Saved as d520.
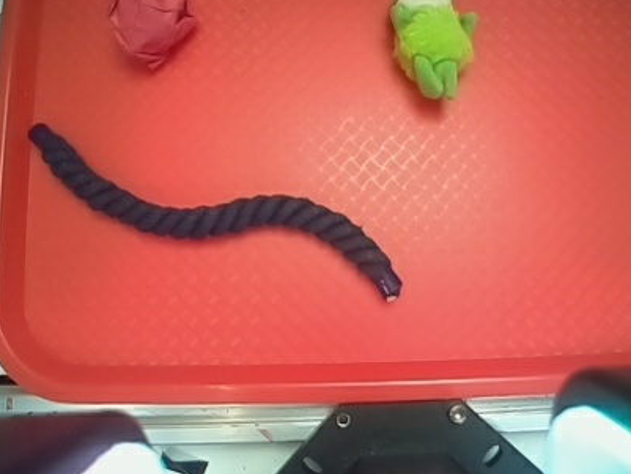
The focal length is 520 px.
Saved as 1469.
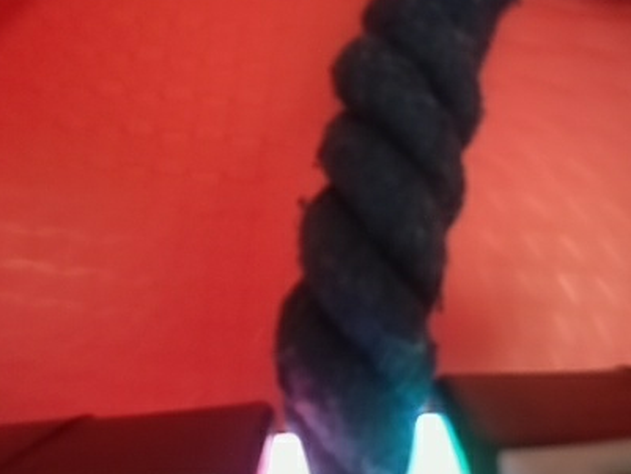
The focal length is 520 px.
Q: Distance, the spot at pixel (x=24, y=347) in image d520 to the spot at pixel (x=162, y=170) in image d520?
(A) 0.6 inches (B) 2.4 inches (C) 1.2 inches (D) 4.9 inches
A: D
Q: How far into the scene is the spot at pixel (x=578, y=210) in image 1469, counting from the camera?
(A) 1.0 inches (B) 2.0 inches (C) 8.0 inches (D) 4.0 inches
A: D
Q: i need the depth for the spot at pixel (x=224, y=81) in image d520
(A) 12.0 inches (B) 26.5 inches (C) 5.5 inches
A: A
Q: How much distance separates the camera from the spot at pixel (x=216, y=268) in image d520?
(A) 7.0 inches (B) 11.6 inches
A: B
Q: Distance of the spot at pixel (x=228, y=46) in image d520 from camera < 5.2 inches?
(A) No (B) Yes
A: A
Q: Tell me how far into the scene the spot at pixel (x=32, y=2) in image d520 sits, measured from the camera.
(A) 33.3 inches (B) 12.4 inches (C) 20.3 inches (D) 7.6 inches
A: B
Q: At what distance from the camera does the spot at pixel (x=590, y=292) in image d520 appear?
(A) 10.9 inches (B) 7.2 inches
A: A
